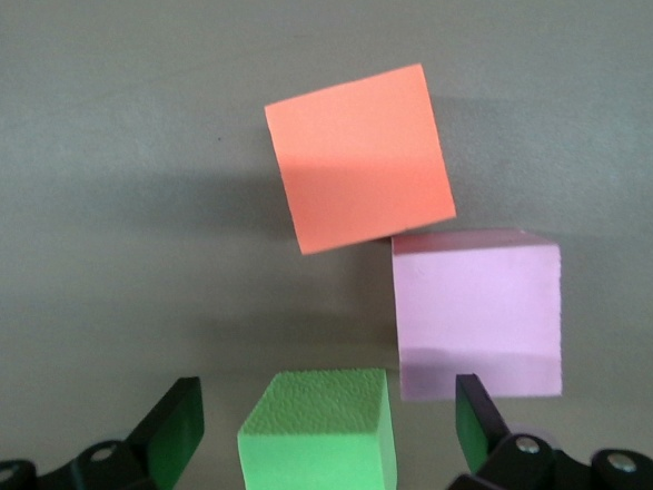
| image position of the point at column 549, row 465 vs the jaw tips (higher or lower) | lower |
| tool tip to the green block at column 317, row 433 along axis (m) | 0.009 |
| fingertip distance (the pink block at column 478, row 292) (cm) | 6.6 |
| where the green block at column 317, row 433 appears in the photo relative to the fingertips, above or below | below |
